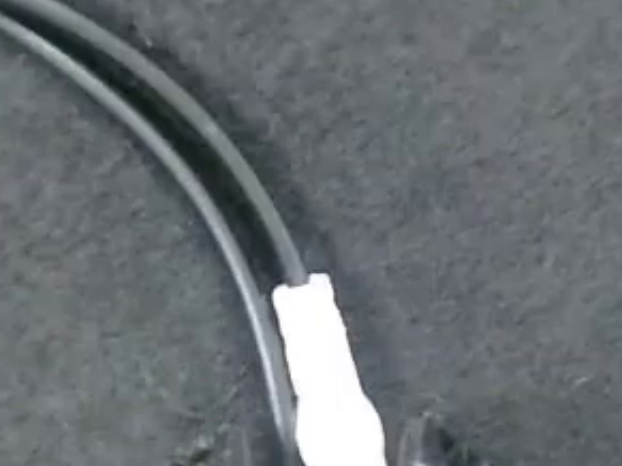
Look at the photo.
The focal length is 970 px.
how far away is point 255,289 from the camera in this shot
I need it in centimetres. 12.8 centimetres
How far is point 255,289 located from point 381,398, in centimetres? 2.4 centimetres
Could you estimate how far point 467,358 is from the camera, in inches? 5.3 inches
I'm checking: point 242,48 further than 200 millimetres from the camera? no
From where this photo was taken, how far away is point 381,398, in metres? 0.134 metres
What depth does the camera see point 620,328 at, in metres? 0.136 metres
